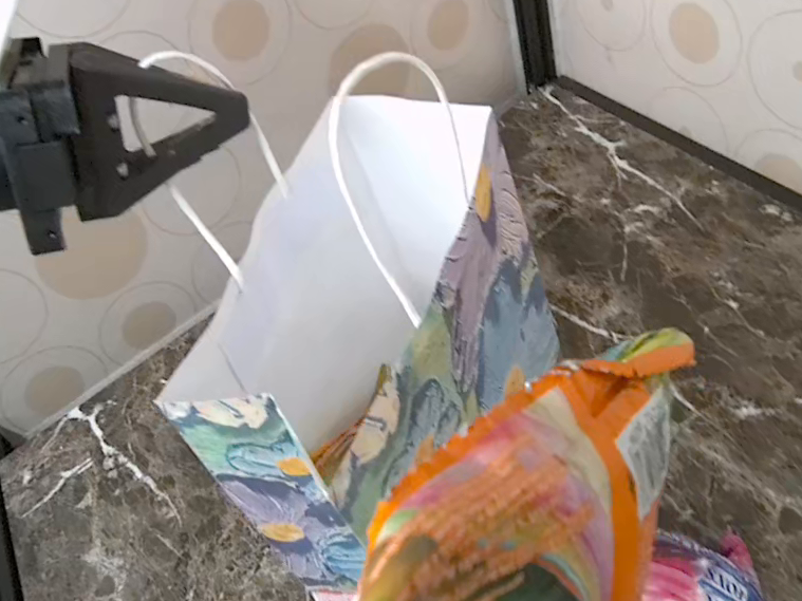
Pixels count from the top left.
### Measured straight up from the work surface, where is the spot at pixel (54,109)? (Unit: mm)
377 millimetres.

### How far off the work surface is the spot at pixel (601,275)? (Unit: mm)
0 millimetres.

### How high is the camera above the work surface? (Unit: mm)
494 millimetres.

